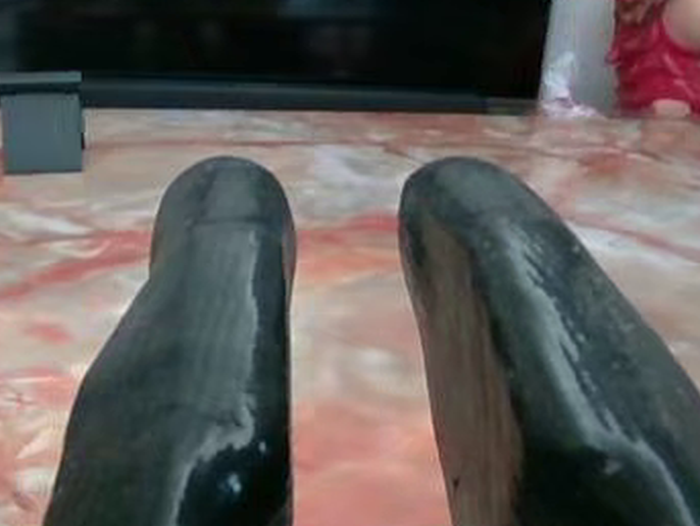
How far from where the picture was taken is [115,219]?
561 millimetres

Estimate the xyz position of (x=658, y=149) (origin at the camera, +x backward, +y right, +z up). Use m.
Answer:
(-0.834, 0.296, 0.111)

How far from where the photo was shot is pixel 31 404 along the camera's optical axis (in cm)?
34.6

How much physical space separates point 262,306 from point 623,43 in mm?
1508

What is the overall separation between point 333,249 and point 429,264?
43.7cm

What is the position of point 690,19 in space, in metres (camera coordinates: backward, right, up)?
(-1.403, 0.554, 0.402)

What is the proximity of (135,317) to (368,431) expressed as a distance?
28.7 cm

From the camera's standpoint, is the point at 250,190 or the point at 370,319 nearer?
the point at 250,190

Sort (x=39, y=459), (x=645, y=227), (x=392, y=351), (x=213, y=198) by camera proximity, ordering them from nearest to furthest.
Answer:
(x=213, y=198)
(x=39, y=459)
(x=392, y=351)
(x=645, y=227)

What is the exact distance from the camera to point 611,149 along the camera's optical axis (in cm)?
82.2

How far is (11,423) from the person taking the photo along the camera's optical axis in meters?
0.333

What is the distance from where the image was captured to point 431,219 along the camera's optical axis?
9.2 centimetres

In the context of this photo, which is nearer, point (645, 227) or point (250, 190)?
point (250, 190)

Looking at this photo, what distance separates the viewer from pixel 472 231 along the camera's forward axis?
8.5 centimetres

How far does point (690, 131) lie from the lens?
91.6 centimetres

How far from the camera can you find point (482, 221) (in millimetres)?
85

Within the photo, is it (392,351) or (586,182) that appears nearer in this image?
(392,351)

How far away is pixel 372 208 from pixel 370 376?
24.0 centimetres

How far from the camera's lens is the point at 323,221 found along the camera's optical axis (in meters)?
0.582

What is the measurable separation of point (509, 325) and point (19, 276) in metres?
0.442

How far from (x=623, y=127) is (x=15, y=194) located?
2.090 ft

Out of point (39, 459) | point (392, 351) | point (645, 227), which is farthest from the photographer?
point (645, 227)

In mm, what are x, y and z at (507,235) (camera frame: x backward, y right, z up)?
(-82, 15, 3)
